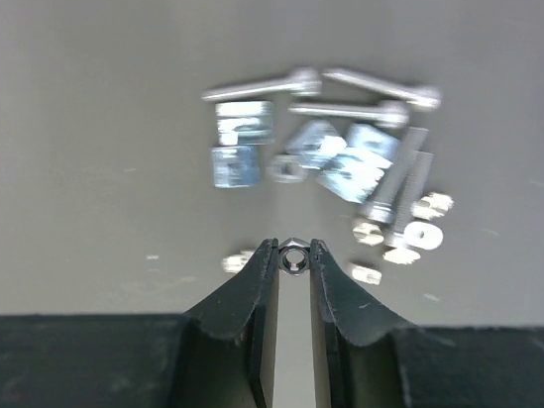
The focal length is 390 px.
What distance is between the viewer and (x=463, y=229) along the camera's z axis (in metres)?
0.196

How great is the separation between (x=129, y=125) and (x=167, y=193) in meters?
0.037

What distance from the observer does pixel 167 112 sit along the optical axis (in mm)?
183

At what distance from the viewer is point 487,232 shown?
19.6 centimetres

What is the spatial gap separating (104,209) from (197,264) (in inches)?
2.10

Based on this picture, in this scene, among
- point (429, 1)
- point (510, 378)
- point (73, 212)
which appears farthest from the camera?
point (73, 212)

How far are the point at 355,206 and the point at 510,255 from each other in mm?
90

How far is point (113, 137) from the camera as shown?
186 millimetres

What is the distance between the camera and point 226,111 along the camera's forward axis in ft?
0.581

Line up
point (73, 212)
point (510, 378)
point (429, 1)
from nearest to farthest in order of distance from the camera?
1. point (510, 378)
2. point (429, 1)
3. point (73, 212)

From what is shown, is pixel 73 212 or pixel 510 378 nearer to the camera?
pixel 510 378

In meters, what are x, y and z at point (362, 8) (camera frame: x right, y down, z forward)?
(0.041, -0.088, 0.171)

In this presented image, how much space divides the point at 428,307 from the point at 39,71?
0.226m

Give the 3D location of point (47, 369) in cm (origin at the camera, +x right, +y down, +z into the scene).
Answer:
(-1.8, 1.4, 3.3)

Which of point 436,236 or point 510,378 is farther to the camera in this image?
point 436,236

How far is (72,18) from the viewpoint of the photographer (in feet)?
0.570

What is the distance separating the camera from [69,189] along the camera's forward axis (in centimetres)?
19.3

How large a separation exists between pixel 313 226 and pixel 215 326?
0.127 m

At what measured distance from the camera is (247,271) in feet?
0.359

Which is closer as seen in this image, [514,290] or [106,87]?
[106,87]

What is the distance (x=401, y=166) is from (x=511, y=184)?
61mm

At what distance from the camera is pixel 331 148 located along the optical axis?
7.11 inches

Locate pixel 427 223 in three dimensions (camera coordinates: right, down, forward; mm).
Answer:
(80, 10, 194)
